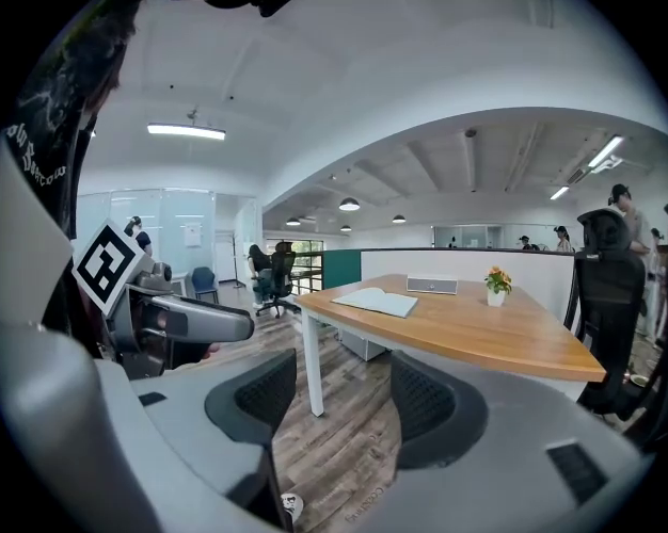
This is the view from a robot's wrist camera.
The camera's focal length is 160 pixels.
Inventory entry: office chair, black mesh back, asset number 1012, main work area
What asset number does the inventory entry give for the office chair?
The office chair's asset number is 1012.
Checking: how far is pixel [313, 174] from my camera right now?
226 centimeters
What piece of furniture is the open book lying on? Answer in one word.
Desk
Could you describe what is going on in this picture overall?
This is a wide fisheye view of a bright office with white walls, ceiling lights and a wood-look floor. A desk with a few things on it stands in the middle, with office chairs around the room and several people in the background. Grey gripper parts fill the foreground, and a black-and-white square marker is at the left.
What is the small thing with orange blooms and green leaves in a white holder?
A potted flower plant
